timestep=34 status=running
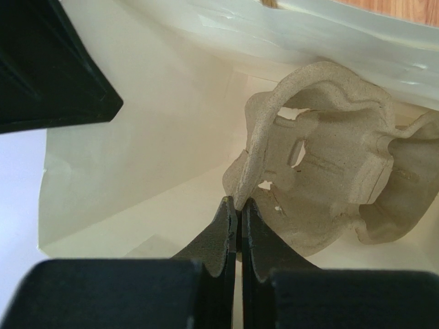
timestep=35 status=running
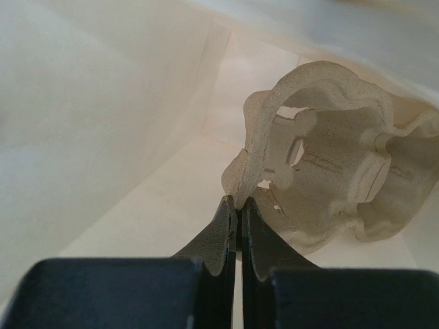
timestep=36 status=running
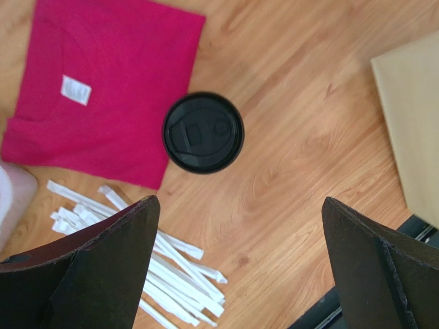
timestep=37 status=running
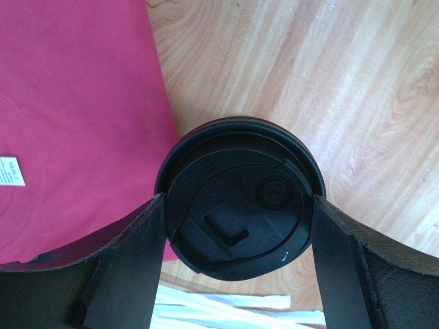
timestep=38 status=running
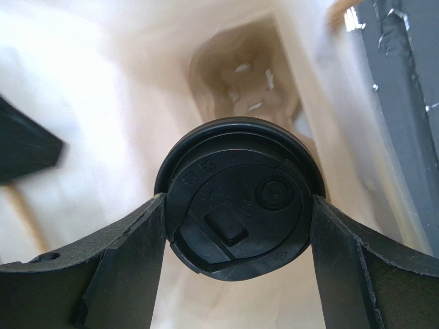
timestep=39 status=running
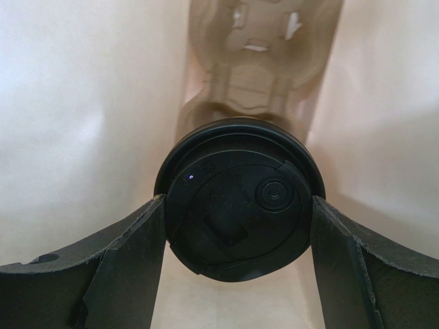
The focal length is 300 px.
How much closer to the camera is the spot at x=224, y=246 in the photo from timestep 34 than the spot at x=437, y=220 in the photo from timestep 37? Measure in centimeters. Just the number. 16.4
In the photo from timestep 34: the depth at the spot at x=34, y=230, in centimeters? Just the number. 63.2
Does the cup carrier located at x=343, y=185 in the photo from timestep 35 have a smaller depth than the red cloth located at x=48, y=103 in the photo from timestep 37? yep
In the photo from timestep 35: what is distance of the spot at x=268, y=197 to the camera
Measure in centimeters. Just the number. 16.0
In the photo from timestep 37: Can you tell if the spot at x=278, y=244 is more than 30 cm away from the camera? nope
